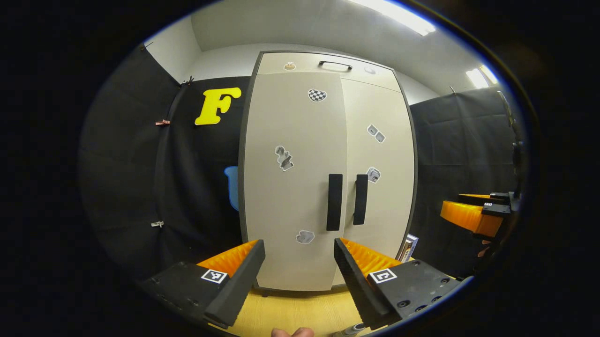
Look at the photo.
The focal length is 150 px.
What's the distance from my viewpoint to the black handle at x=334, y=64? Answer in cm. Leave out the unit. 37.8
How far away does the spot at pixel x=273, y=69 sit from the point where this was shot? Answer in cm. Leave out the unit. 36.8
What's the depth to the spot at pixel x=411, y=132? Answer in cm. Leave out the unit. 36.5
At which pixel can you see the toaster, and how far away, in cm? Not visible.
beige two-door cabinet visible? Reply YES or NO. YES.
